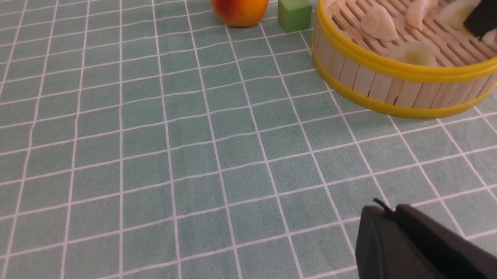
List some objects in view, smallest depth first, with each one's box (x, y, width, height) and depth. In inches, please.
yellow rimmed basket: [312, 0, 185, 119]; 14.3 in
pale dumpling-shaped object: [388, 41, 51, 26]; 14.7 in
pale dumpling-shaped object: [361, 5, 37, 36]; 16.3 in

